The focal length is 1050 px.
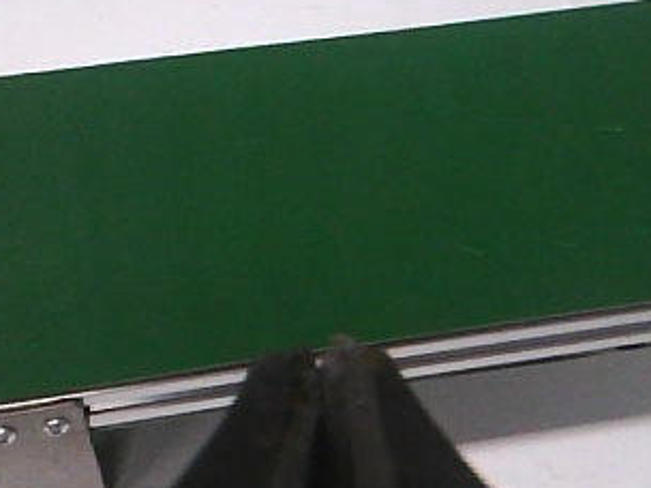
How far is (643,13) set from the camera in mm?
440

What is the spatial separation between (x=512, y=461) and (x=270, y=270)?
11.7cm

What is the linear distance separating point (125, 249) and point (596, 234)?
0.530 feet

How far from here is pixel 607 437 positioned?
39.4 cm

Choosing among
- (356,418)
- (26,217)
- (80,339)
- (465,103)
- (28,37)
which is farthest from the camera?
(28,37)

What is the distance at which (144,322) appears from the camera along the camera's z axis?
33.9 cm

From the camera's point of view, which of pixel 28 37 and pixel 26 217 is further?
pixel 28 37

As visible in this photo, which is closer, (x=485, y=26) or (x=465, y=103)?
(x=465, y=103)

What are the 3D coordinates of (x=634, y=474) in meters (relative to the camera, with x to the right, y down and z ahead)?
(0.111, 0.082, 0.385)

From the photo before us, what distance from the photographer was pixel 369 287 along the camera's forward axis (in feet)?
1.141

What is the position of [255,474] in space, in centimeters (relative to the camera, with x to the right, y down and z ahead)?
(-0.6, 1.9, 9.0)

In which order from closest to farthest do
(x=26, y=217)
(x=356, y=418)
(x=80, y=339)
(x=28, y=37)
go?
(x=356, y=418)
(x=80, y=339)
(x=26, y=217)
(x=28, y=37)

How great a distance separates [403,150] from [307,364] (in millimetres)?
280

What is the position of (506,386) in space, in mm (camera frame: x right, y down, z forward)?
(69, 54, 408)

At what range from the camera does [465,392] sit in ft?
1.334

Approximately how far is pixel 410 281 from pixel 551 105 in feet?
0.343

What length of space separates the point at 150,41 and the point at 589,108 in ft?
0.780

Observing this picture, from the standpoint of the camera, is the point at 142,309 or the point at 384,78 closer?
the point at 142,309

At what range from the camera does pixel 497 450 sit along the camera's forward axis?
15.39 inches

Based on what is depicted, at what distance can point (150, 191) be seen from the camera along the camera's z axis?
0.374 meters

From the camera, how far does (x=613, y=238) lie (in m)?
0.362

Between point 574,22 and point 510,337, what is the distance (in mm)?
162

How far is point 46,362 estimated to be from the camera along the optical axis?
328mm
